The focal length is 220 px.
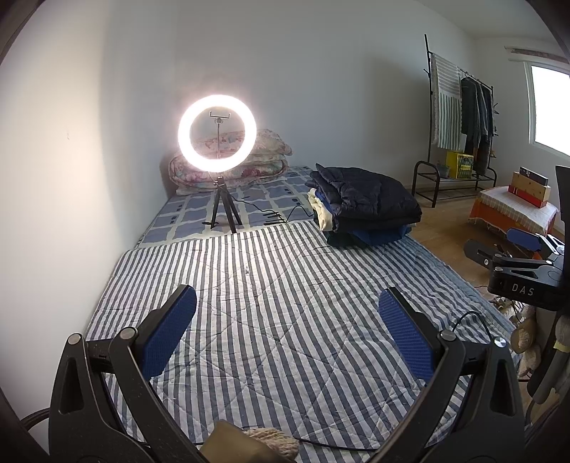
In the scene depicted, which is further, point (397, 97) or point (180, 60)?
point (397, 97)

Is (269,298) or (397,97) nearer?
(269,298)

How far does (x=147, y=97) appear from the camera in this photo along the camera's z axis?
0.726 metres

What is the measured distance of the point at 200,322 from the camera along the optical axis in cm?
40.8

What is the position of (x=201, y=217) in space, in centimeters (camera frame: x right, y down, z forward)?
(-36.4, -4.4, 92.0)

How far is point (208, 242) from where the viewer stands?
704mm

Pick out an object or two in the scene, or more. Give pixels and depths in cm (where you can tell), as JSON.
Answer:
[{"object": "striped quilt", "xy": [271, 285], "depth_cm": 51.6}, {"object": "window", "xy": [550, 107]}, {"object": "ring light", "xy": [216, 132]}]

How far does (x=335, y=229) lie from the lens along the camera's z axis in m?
0.578

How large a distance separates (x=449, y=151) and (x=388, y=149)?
754 millimetres

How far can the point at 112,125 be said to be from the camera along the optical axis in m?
0.475

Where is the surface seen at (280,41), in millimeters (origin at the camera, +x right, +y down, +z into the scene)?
(-27, -1475, 1286)

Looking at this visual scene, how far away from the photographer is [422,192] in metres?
2.047

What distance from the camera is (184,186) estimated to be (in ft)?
3.997

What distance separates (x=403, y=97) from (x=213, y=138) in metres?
1.831

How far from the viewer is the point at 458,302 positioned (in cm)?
39.0

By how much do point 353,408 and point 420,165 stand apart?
241.1cm

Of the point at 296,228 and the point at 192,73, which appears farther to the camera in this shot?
the point at 192,73

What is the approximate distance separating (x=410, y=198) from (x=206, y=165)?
0.645 metres
